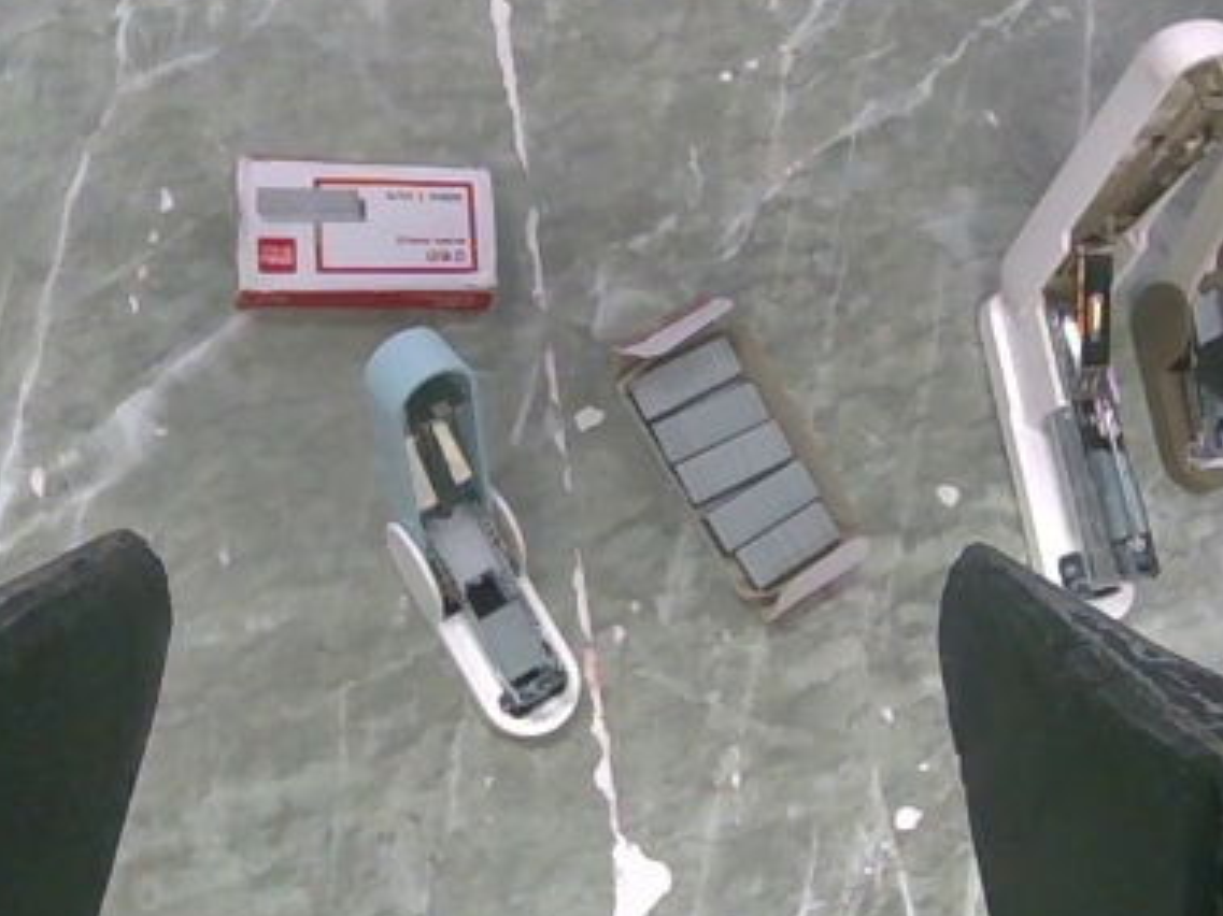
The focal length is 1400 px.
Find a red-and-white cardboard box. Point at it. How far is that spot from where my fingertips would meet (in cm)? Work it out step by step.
Where the fingertips would meet: pixel (546, 566), depth ≈ 14.9 cm
Red-and-white cardboard box: pixel (363, 233), depth ≈ 37.1 cm
Forward = object depth − fingertip depth = 37.1 − 14.9 = 22.2 cm
Right of the fingertips ≈ -5.8 cm
Down from the fingertips ≈ -6.2 cm
Distance = √(forward² + right² + down²) = √(22.2² + (-5.8)² + (-6.2)²) = 23.8 cm
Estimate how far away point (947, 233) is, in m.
0.44
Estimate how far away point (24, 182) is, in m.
0.36
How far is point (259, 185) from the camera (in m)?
0.37
